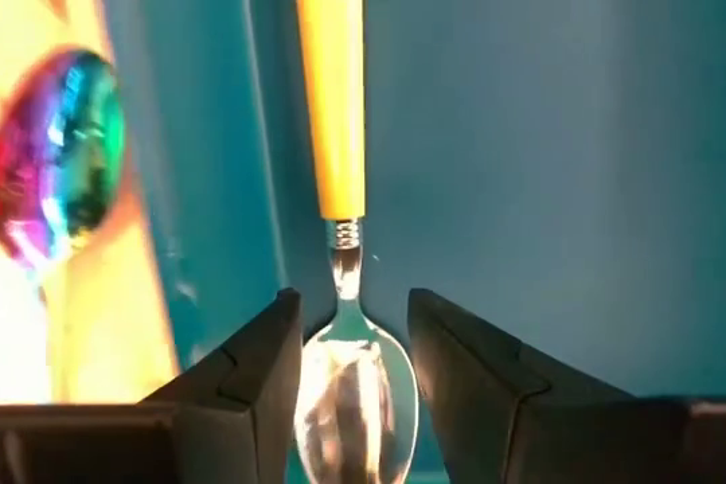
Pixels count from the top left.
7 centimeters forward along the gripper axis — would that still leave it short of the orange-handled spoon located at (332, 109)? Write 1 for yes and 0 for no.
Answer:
0
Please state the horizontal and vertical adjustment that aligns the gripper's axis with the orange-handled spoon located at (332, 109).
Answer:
left 0.8 centimeters / up 4.7 centimeters
